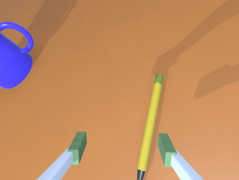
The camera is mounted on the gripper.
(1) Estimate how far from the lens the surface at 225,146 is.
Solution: about 15.9 cm
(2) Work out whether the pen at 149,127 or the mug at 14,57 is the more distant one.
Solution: the mug
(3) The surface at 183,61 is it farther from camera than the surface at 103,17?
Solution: no
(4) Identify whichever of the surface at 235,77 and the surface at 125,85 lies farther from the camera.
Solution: the surface at 125,85
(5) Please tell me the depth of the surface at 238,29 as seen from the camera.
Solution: about 20.3 cm
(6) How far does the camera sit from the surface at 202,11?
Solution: about 23.1 cm
